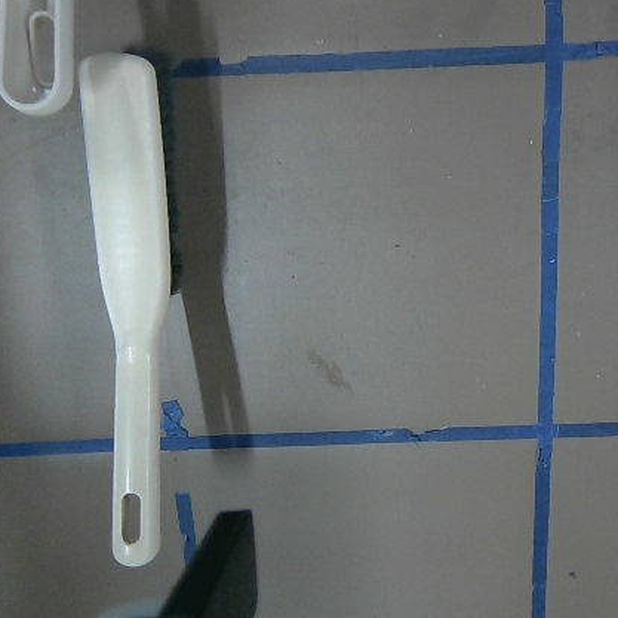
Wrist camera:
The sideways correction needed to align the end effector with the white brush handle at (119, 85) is 16 cm to the left.
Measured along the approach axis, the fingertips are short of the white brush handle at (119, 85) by 20 cm.
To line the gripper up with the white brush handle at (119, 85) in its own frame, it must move 13 cm up.
